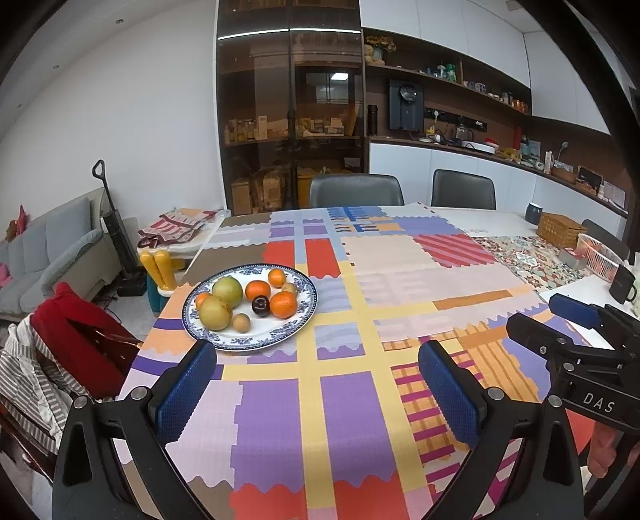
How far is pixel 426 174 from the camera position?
4.194ft

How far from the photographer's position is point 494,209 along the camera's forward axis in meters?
0.966

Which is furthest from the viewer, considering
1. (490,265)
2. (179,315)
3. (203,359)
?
(490,265)

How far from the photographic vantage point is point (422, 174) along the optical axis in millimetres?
1276

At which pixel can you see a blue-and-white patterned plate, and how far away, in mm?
[298,320], 334 mm

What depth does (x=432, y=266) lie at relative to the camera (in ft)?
1.559

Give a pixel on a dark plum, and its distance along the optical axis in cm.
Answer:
[261, 306], 34.1 cm

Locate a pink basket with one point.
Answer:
[600, 256]

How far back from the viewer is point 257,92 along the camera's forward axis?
1.138 m

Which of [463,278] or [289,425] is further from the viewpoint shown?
[463,278]

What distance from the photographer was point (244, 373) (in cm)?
27.1

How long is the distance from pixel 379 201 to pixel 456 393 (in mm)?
881

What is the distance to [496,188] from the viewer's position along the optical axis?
1336 mm

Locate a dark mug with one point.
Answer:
(622, 283)

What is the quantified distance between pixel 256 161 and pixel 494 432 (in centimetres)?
156.5

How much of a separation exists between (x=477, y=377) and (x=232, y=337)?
1.071 ft

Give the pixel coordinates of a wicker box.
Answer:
(560, 230)

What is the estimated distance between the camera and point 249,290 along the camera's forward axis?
36.3 cm

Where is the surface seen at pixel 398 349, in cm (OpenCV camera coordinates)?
(10.5, 10.1, 29.6)

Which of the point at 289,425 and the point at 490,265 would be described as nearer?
the point at 289,425

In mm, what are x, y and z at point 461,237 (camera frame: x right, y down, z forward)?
(409, -99, 608)

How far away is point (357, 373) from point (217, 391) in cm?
16.4
